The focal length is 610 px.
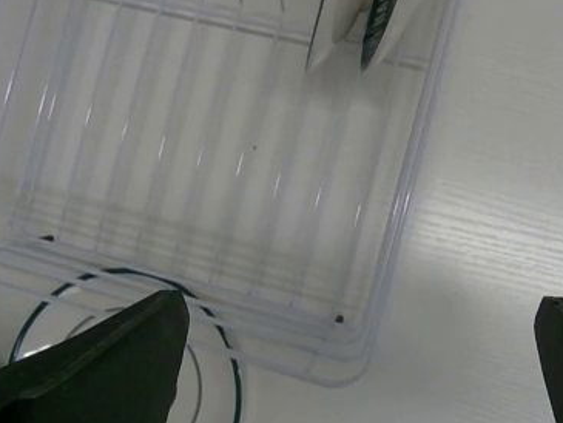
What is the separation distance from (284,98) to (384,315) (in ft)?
0.572

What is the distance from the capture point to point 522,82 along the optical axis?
0.411 meters

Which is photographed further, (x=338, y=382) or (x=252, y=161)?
(x=252, y=161)

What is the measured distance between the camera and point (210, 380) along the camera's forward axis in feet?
1.474

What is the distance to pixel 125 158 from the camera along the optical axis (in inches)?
18.87

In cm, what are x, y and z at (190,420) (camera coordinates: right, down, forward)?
(-6.5, 15.2, 45.0)

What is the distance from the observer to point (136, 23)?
48.5 centimetres

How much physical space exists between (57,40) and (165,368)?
1.392 feet

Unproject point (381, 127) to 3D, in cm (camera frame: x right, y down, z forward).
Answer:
(7.3, -6.1, 43.3)

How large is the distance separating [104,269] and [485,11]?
338mm

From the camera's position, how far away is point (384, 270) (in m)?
0.423

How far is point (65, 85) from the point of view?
19.52 inches

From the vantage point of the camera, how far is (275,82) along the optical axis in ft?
1.492

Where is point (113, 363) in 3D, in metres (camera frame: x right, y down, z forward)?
(-0.029, 0.027, 0.111)

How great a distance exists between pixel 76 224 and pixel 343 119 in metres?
0.218

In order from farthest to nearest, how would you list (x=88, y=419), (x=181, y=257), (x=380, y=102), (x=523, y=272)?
(x=181, y=257), (x=380, y=102), (x=523, y=272), (x=88, y=419)

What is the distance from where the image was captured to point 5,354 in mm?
492

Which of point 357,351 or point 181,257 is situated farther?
point 181,257

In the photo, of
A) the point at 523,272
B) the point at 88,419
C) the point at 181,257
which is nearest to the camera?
the point at 88,419

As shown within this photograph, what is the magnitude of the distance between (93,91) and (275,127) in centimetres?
14.7

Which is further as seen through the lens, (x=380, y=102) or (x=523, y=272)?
(x=380, y=102)

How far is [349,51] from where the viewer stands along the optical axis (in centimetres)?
44.3

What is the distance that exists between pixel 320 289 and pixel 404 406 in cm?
10.2
